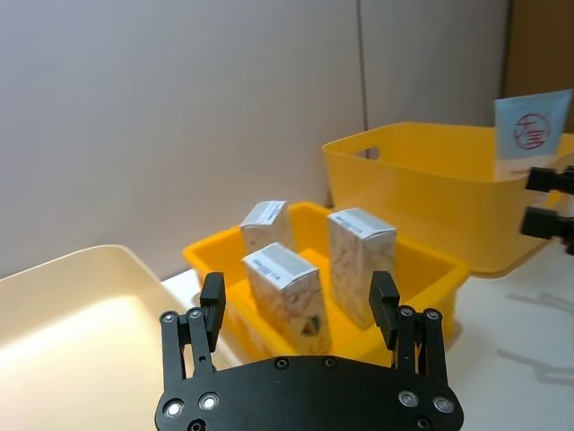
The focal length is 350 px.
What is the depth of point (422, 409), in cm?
11.1
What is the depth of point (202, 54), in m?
0.43
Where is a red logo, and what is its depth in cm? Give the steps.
Location: (533, 127)
Edges: (532, 113), (532, 148)
Span in pixels = 148 - 113 = 35 px
True span ~ 3.5 cm
Depth = focal length * true span / span in pixels = 350 * 3.5 / 35 = 35.0 cm
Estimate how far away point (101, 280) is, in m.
0.43
